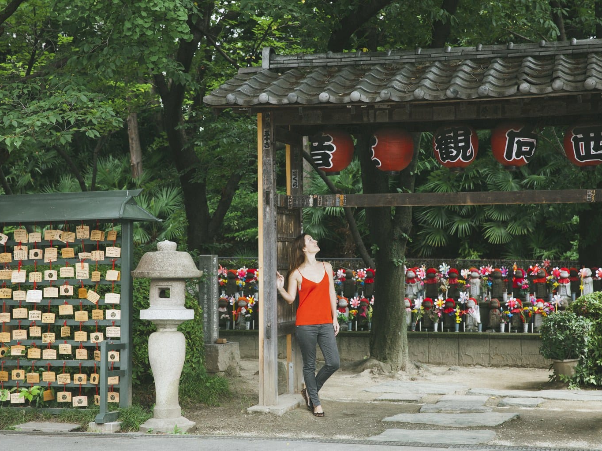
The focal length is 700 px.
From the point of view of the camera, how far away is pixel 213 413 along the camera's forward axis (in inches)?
322

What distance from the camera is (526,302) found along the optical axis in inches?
488

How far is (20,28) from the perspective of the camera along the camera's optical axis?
12339mm

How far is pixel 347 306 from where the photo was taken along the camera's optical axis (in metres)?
13.1

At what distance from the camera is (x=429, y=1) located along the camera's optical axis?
1027cm

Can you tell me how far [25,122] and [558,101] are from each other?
567 centimetres

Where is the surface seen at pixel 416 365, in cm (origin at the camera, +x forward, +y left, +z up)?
(1162, -192, -233)

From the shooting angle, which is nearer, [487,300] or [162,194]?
[487,300]

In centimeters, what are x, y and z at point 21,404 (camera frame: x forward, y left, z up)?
(792, 318, -205)

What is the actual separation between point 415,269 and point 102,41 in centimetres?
702

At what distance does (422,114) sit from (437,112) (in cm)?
17

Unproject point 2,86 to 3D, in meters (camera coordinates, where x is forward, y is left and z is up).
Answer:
(9.36, 4.02, 1.87)

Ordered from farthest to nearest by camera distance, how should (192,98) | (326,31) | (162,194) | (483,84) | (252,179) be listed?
(162,194), (192,98), (252,179), (326,31), (483,84)

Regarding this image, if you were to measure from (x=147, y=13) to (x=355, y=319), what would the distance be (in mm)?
6971

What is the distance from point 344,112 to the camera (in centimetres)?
784

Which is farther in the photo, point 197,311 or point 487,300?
point 487,300

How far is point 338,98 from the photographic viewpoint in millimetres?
7003

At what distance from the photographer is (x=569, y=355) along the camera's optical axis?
10186mm

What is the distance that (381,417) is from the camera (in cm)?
819

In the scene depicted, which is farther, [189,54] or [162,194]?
[162,194]

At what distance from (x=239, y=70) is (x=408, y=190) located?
162 inches

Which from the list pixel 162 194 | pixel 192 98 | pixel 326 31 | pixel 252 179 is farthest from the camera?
pixel 162 194

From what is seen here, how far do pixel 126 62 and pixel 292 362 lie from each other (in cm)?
458
